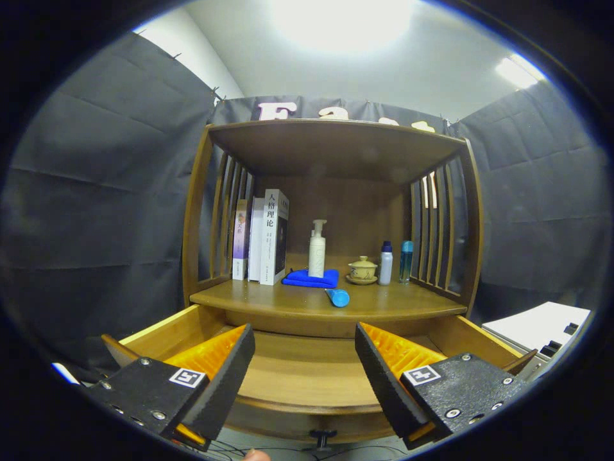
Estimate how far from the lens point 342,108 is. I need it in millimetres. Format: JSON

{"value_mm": 1139}

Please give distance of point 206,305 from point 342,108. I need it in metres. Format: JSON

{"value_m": 1.406}

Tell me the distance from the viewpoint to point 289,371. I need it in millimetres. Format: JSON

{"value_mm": 278}

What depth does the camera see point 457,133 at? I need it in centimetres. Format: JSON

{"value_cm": 109.1}

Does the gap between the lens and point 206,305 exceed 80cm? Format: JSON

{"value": false}

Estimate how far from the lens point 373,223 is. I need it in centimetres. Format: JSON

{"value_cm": 65.9}

